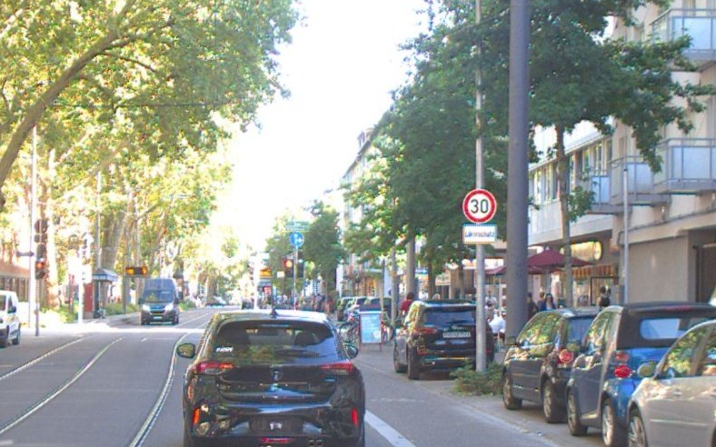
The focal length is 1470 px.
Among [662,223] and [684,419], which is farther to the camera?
[662,223]

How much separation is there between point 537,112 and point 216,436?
46.4 feet

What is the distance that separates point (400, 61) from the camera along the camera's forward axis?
4633 centimetres

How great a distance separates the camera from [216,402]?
12725 mm

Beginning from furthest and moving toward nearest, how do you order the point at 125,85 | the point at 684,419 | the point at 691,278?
the point at 125,85
the point at 691,278
the point at 684,419

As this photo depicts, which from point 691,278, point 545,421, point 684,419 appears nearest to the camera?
point 684,419

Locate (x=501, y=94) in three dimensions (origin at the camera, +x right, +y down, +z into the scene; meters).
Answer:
(2.59, -2.22, 26.84)

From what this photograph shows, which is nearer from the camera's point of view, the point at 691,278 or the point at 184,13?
the point at 691,278

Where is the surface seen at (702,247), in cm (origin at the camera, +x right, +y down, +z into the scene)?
(849, 58, 3659)

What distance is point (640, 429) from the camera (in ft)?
46.7

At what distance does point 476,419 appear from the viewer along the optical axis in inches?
793

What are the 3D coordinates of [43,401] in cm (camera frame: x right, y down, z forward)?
(-494, 265, 2273)

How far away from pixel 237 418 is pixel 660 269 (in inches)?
1116

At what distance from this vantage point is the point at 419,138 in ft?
149

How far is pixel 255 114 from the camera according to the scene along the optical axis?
5515cm

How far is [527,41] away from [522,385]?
6007 millimetres

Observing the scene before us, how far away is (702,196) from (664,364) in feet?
72.5

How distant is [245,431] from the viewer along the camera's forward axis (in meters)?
12.7

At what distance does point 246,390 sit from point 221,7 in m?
38.6

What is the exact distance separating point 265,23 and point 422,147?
718cm

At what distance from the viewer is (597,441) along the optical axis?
17.0m

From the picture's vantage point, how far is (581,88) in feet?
86.9

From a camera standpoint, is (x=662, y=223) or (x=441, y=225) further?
(x=441, y=225)
